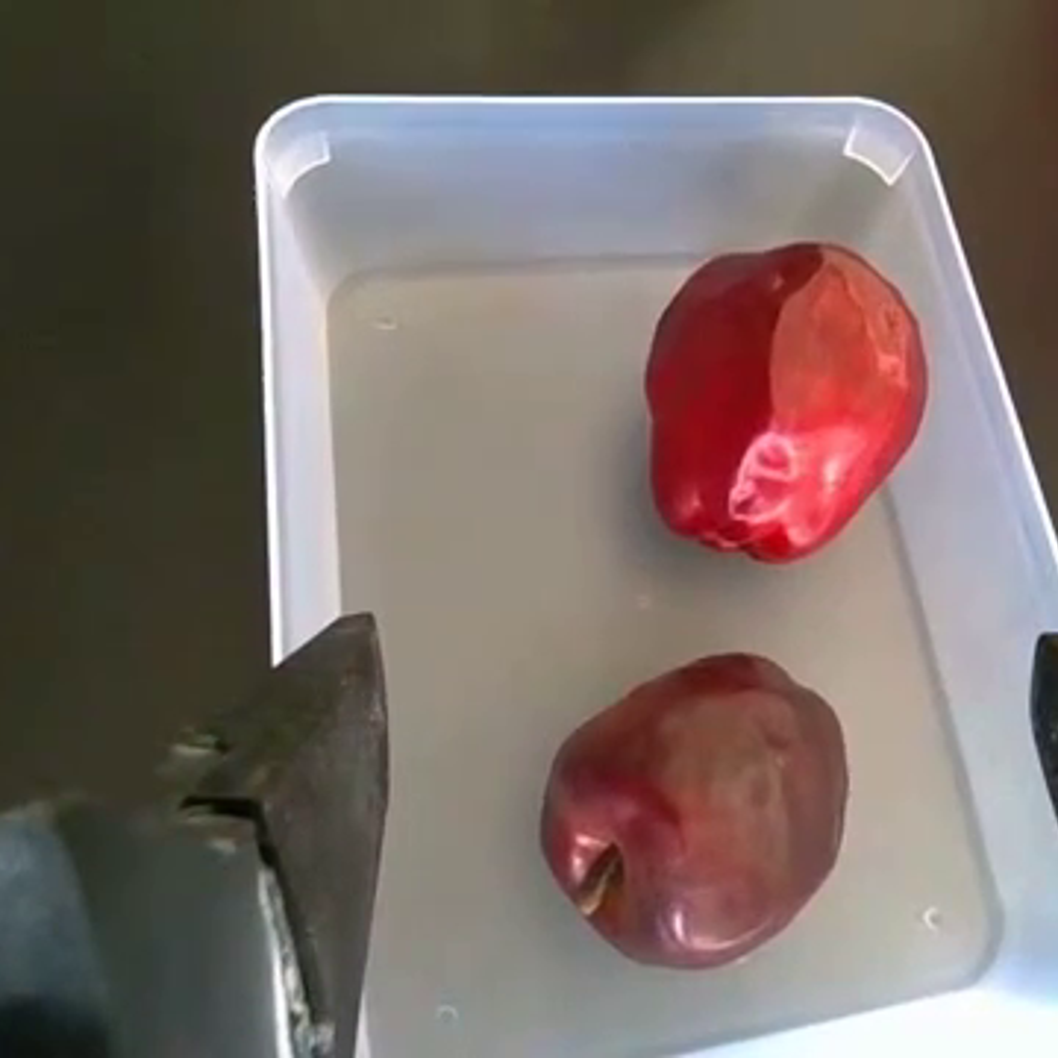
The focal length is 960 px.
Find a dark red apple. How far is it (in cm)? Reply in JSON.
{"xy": [692, 812], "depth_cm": 20.9}
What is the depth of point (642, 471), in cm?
30.7
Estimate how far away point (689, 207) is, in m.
0.313
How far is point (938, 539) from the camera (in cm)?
29.3
